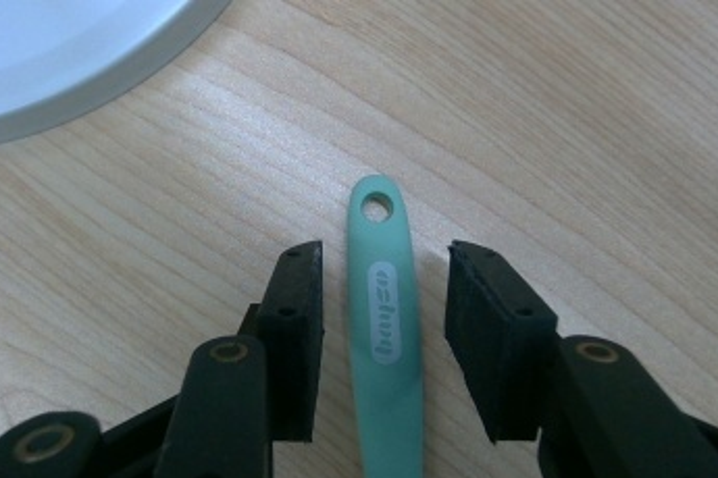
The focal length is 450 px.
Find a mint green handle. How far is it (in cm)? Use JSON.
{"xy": [383, 316], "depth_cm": 11.3}
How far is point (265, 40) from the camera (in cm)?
12.5
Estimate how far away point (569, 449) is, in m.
0.062
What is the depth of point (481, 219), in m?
0.121
